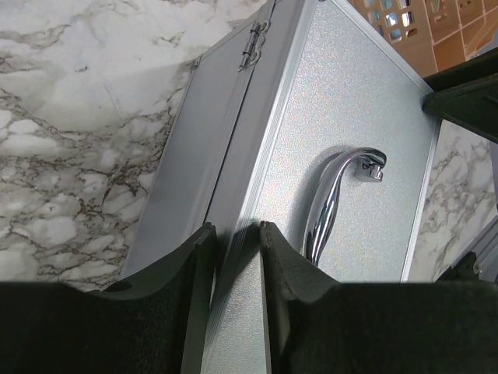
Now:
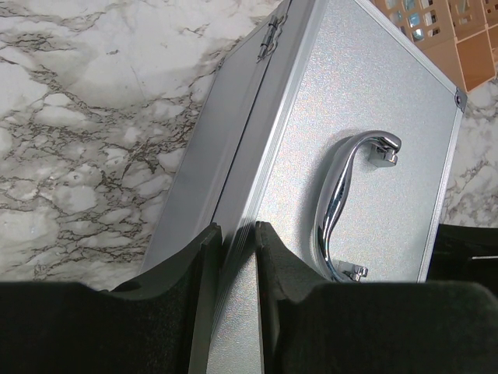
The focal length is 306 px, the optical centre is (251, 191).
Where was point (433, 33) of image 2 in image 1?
[409, 31]
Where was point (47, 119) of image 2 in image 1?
[15, 149]
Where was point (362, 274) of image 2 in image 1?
hidden
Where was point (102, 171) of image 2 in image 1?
[80, 200]
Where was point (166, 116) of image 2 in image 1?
[145, 134]
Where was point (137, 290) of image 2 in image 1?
on the gripper
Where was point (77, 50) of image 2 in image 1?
[41, 69]
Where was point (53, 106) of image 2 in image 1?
[20, 134]
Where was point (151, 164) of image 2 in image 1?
[132, 187]
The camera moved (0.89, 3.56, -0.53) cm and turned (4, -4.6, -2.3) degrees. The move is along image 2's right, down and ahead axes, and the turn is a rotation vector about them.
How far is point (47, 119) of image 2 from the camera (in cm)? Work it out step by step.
Same point in image 1: (15, 149)
Lens distortion: small
With the camera's turn undone = (15, 149) rotated by (-4, 4.6, 2.3) degrees = (55, 164)
Shift in y = 164 - 119 = 45 px
Pixels from centre = 164 - 191 = -27 px
Depth = (focal length · move down - pixels from centre · move ahead) / shift = (306 · 3.56 - (-27) · (-0.53)) / 45 = (1089.36 - 14.31) / 45 = 1075.05 / 45 = 23.9 cm
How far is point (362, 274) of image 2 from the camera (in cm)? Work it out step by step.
Same point in image 1: hidden, so can't triangulate
Depth by eye ≈ 17.3 cm
